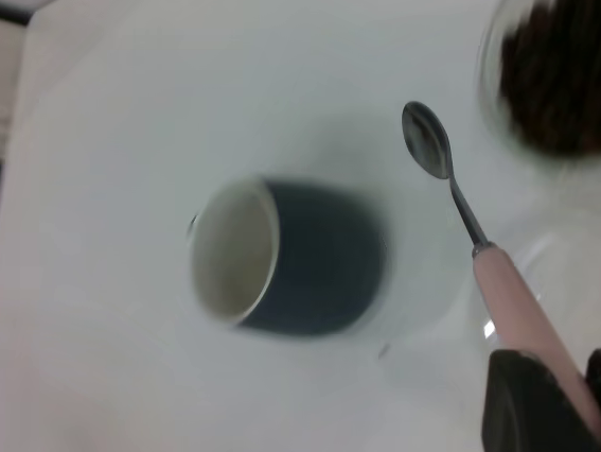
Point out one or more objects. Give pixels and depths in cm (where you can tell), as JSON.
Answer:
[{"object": "pink spoon", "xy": [455, 188], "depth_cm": 34.8}, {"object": "clear coffee cup", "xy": [575, 61]}, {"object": "grey cup", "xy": [288, 257], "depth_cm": 32.2}]

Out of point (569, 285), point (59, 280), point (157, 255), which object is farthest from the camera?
point (59, 280)

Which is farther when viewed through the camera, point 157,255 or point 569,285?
point 157,255

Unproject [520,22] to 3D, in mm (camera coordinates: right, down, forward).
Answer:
(86, -79, 252)

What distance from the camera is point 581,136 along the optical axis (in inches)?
9.34

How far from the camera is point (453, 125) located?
355 mm

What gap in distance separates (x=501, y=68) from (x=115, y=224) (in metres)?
0.449

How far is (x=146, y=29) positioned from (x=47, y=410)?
393 mm

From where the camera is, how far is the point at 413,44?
38.0 centimetres

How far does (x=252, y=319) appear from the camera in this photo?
0.331 metres

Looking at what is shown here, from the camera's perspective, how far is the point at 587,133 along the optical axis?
0.237m

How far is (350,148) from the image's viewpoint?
408 mm

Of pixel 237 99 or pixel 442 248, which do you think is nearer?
pixel 442 248

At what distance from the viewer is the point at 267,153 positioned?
467mm

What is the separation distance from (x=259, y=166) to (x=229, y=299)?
14.9cm

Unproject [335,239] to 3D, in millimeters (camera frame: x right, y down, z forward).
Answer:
(19, 7, 347)

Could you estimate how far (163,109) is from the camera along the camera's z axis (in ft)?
1.899

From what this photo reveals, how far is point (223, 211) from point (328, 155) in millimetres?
96
